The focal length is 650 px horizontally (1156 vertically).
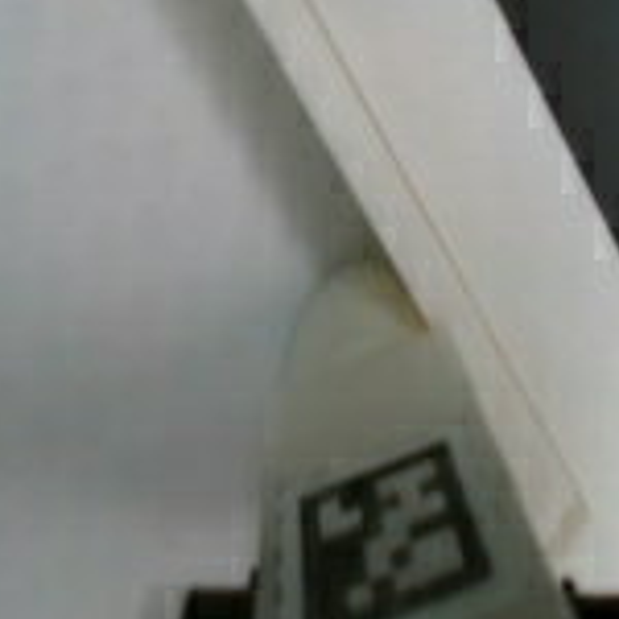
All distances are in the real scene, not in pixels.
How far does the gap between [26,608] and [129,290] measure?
45 mm

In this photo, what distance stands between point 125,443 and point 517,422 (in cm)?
7.7

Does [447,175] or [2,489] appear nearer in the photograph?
[447,175]

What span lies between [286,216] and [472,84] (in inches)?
1.68

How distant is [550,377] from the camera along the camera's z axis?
4.15 inches

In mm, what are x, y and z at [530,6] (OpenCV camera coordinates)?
(43, -33, 123)

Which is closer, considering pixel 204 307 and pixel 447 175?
pixel 447 175

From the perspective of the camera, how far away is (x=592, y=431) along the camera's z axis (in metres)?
0.107

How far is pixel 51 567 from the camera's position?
0.462 feet

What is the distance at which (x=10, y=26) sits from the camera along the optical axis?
12.3 cm

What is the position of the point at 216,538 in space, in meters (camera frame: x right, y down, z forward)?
(-0.019, 0.027, 0.139)

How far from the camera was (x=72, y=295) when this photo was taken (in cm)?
13.1

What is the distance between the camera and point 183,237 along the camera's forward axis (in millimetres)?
128

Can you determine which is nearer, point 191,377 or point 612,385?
point 612,385

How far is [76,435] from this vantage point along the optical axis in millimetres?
136

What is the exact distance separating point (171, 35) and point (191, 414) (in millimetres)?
42

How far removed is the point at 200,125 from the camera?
12.5 cm

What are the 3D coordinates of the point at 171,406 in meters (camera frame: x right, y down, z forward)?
(-0.028, 0.011, 0.134)

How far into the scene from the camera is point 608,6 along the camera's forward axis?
123 mm

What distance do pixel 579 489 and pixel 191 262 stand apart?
75 millimetres
